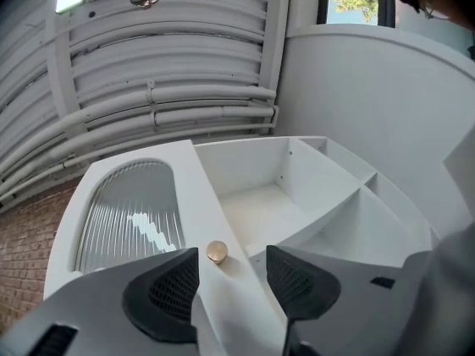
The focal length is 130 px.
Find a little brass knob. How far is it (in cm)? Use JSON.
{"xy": [216, 253], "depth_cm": 11.4}
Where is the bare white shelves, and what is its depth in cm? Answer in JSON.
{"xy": [262, 205], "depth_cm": 52.5}
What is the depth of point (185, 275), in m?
0.07
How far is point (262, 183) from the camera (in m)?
0.60
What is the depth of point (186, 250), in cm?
8.6
